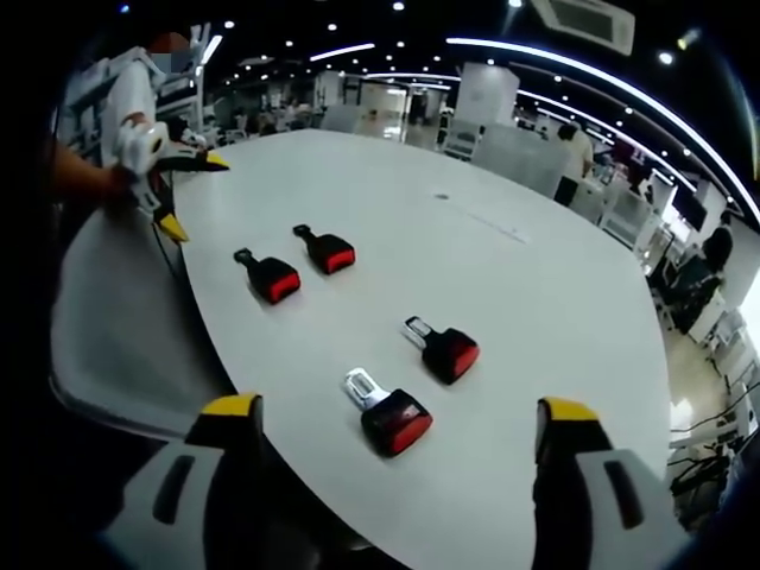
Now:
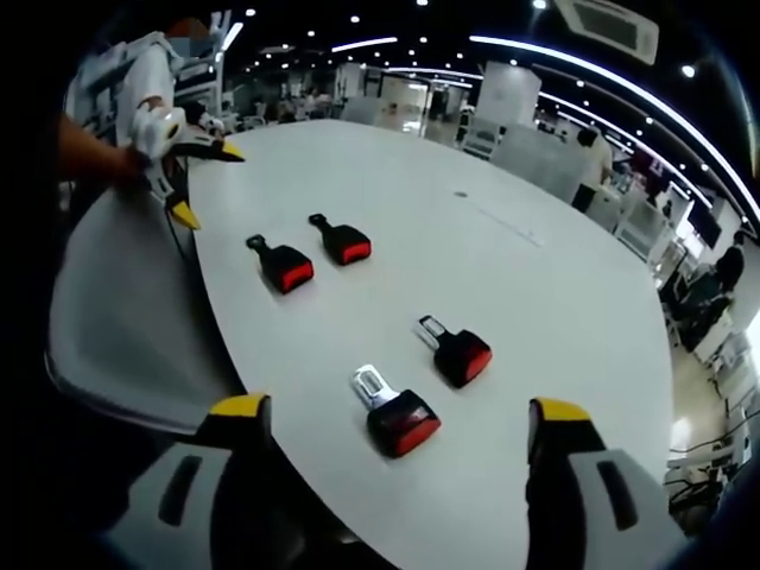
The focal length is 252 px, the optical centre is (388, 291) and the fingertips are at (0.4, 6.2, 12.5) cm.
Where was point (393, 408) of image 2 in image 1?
[385, 408]
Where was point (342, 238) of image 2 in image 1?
[326, 247]
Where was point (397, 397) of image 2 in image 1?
[388, 396]
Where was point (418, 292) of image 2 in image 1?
[403, 295]
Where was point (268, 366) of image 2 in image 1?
[261, 375]
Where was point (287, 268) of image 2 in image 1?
[275, 280]
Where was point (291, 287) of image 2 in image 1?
[279, 298]
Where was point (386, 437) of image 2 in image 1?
[380, 437]
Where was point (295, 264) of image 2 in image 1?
[281, 275]
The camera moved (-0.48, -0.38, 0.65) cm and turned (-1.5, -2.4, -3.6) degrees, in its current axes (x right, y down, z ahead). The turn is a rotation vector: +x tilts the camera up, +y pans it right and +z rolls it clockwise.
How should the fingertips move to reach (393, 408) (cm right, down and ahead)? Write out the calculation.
Match in image 1: (385, 408)
Lens distortion: small
Without the rotation = (385, 408) rotated by (1.5, 2.4, 3.6) degrees = (388, 400)
Shift in y = 400 − 408 = -8 px, too small to triangulate
Estimated depth ≈ 19.0 cm
Right of the camera ≈ 0.4 cm
Down from the camera ≈ 9.6 cm
From the fingertips = (right, down, depth) − fingertips = (0.4, 9.6, 19.0) − (0.4, 6.2, 12.5) = (0.0, 3.4, 6.5) cm
Is that point where the fingertips would close? no
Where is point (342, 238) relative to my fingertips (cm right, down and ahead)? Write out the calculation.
Match in image 1: (326, 247)
Lens distortion: small
Without the rotation = (326, 247) rotated by (1.5, 2.4, 3.6) degrees = (340, 237)
Shift in x = 340 − 342 = -2 px, too small to triangulate
Estimated depth ≈ 34.5 cm
Right of the camera ≈ -6.5 cm
Down from the camera ≈ -7.6 cm
From the fingertips = (right, down, depth) − fingertips = (-6.5, -7.6, 34.5) − (0.4, 6.2, 12.5) = (-6.9, -13.8, 22.0) cm
Is that point where the fingertips would close? no
